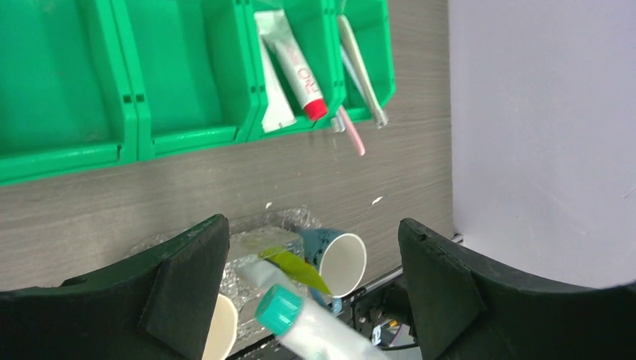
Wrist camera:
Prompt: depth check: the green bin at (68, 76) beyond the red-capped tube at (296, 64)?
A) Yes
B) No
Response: B

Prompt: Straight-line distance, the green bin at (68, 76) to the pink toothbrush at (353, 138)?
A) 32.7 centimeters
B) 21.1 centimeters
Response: A

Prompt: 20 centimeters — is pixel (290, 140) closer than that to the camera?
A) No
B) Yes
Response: A

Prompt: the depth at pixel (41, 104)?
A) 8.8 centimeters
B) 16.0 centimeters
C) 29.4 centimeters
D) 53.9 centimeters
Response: C

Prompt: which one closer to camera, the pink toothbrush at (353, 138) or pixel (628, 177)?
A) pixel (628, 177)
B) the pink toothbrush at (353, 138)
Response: B

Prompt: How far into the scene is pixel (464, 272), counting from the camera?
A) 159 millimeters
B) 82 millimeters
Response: B

